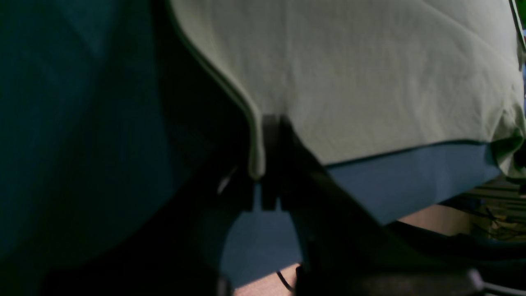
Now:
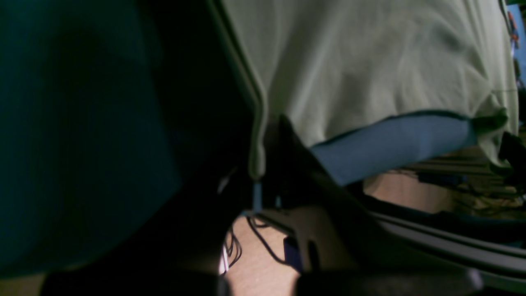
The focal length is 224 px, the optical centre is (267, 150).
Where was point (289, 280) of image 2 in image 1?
out of view
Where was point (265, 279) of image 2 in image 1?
out of view
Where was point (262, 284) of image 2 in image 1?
out of view
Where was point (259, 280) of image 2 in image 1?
out of view
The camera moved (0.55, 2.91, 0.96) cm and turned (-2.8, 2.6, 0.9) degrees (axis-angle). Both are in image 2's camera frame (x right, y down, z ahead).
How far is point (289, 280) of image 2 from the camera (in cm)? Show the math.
In image 1: out of view, so can't triangulate
Depth by eye: about 107.0 cm
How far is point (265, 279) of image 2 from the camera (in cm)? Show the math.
In image 1: out of view, so can't triangulate
Depth by eye: about 100.2 cm
